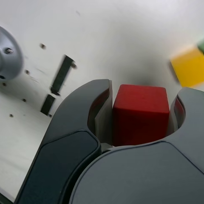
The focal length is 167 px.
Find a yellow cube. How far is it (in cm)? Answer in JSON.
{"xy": [190, 67], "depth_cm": 22.4}
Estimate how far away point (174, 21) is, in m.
0.229
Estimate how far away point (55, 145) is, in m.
0.072
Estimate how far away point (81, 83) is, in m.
0.313
